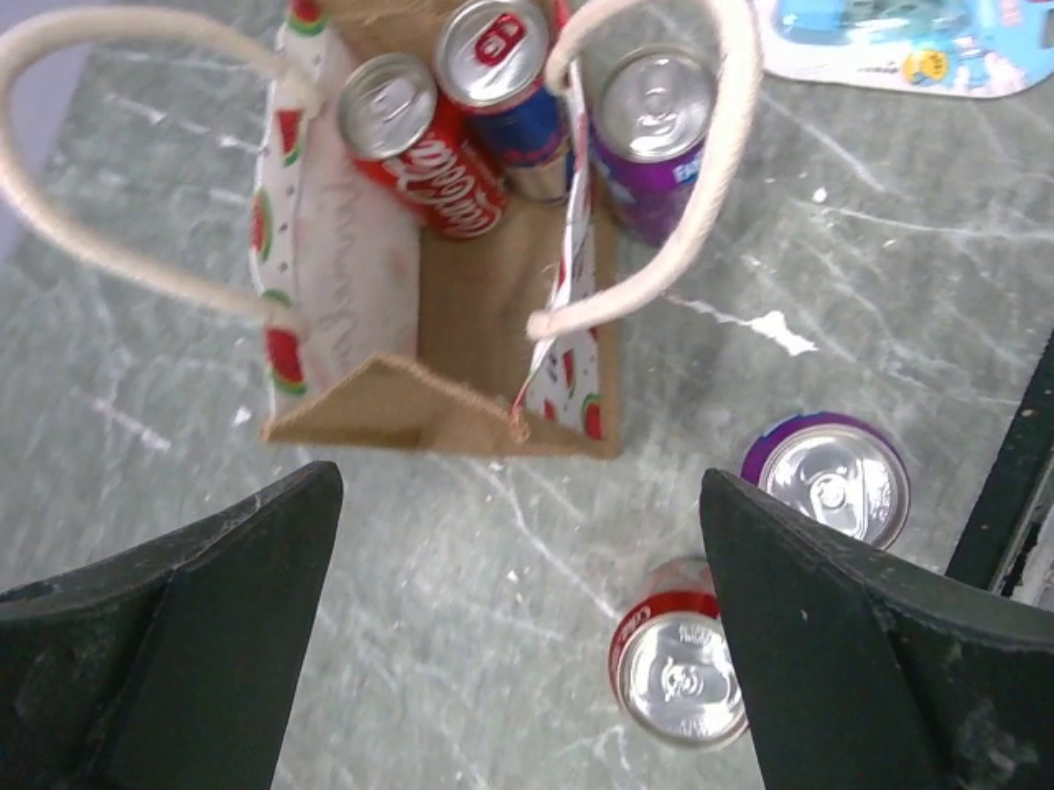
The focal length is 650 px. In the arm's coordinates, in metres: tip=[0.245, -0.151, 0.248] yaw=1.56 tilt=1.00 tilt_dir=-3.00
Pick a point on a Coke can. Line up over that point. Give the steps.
Coke can: pixel (671, 673)
Going straight down, the gripper lands at: (632, 474)
Error right in the picture ≈ 0.025 m
Error up in the picture ≈ -0.079 m
Picture right, in the arm's axes = (cos(yaw), sin(yaw)) = (cos(1.56), sin(1.56)) = (0.011, 1.000)
Picture up, in the arm's axes = (-sin(yaw), cos(yaw)) = (-1.000, 0.011)
Move = error right × picture right + error up × picture up = 0.025 × (0.011, 1.000) + (-0.079) × (-1.000, 0.011) = (0.079, 0.024) m
Goal = tip + move = (0.245, -0.151) + (0.079, 0.024) = (0.324, -0.127) m
Length of the move = √(0.079² + 0.024²) = 0.083 m
Lined up already (within 0.02 m)? 0.083 ≥ 0.02, so no
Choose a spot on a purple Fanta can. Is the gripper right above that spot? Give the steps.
Purple Fanta can: pixel (656, 97)
Going straight down, the gripper lands at: (632, 474)
Error right in the picture ≈ 0.025 m
Error up in the picture ≈ 0.163 m
Picture right, in the arm's axes = (cos(yaw), sin(yaw)) = (cos(1.56), sin(1.56)) = (0.011, 1.000)
Picture up, in the arm's axes = (-sin(yaw), cos(yaw)) = (-1.000, 0.011)
Move = error right × picture right + error up × picture up = 0.025 × (0.011, 1.000) + 0.163 × (-1.000, 0.011) = (-0.163, 0.027) m
Goal = tip + move = (0.245, -0.151) + (-0.163, 0.027) = (0.082, -0.124) m
Length of the move = √((-0.163)² + 0.027²) = 0.165 m
Lined up (within 0.02 m)? 0.165 ≥ 0.02, so no
